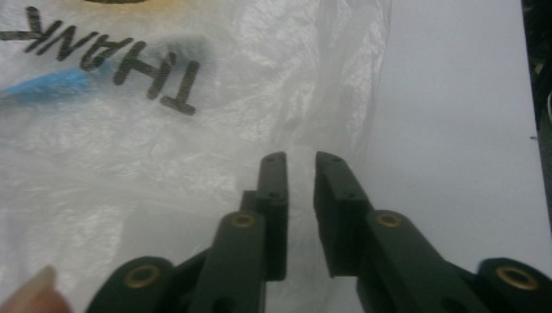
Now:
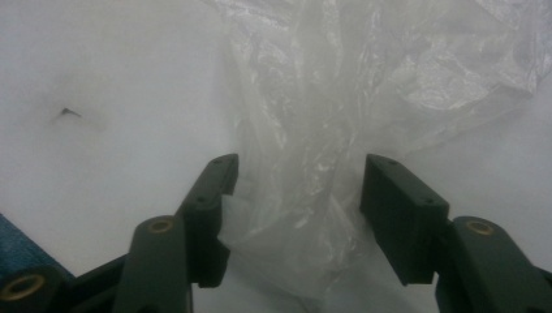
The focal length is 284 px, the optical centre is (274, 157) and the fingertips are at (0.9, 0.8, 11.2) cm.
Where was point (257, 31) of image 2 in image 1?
[47, 266]
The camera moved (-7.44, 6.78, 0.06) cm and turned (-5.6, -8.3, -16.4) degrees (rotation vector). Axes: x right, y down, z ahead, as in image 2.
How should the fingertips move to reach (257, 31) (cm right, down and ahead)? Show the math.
Match in image 1: (47, 266)
Lens distortion: small
Corrected for the turn = (47, 266) rotated by (5.6, 8.3, 16.4) degrees = (96, 172)
Shift in x = 96 - 257 = -161 px
Pixels from centre = 96 - 274 = -178 px
Depth = (focal length · move right - pixels from centre · move ahead) / shift = (284 · (-7.44) - (-178) · 0.06) / (-161) = (-2112.96 - (-10.68)) / (-161) = -2102.28 / (-161) = 13.1 cm
Right of the camera = (x - centre x) · depth / focal length = (257 - 274) · 13.1 / 284 = -0.8 cm
Down from the camera = (y - centre y) · depth / focal length = (31 - 157) · 13.1 / 284 = -5.8 cm
Offset = (right, down, depth) - fingertips = (-0.8, -5.8, 13.1) - (0.9, 0.8, 11.2) = (-1.7, -6.6, 1.9) cm
Between the fingers? no
